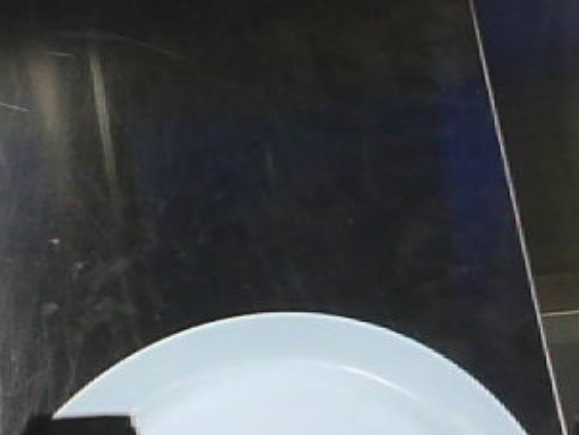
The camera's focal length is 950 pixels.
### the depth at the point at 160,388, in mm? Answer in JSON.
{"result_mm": 332}

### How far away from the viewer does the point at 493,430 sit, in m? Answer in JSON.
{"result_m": 0.300}

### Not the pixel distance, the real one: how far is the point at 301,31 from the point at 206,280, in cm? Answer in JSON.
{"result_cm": 13.7}

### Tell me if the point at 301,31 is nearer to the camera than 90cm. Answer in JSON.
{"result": true}

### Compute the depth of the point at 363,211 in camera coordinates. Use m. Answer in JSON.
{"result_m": 0.375}

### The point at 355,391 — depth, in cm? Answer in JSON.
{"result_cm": 32.5}

